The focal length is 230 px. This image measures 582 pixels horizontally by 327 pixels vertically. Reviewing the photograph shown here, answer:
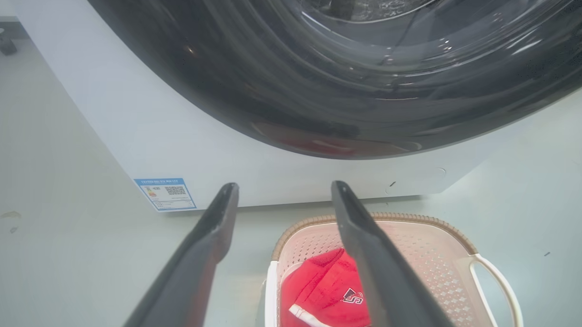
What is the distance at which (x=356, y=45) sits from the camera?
0.21 metres

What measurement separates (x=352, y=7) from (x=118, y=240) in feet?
1.73

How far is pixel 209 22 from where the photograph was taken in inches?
6.27

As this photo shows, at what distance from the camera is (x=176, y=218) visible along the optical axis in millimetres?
468

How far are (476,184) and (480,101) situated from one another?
1.720ft

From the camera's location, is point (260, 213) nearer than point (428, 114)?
No

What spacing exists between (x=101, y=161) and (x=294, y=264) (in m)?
0.50

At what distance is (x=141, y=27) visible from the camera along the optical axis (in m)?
0.15

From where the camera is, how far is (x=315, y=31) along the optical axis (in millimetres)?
195

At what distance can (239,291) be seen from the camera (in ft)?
1.33

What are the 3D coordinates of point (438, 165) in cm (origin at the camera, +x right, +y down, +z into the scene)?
(26.7, 0.5, 41.7)

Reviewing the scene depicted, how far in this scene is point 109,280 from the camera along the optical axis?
38.7cm

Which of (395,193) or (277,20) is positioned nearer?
(277,20)

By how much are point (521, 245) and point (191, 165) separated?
0.74m

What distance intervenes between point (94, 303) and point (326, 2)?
1.774 ft

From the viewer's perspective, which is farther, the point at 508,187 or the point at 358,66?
the point at 508,187

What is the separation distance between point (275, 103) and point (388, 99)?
0.369 ft

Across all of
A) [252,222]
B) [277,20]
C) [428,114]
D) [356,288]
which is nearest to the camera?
[277,20]

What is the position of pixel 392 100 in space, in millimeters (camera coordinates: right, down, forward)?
(101, -63, 233)

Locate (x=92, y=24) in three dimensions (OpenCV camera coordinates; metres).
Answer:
(-0.148, -0.104, 0.167)

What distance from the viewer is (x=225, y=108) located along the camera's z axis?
209 millimetres

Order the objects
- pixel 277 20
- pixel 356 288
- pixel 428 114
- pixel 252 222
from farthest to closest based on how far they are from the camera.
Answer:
pixel 252 222, pixel 356 288, pixel 428 114, pixel 277 20

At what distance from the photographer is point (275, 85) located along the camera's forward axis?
204 millimetres
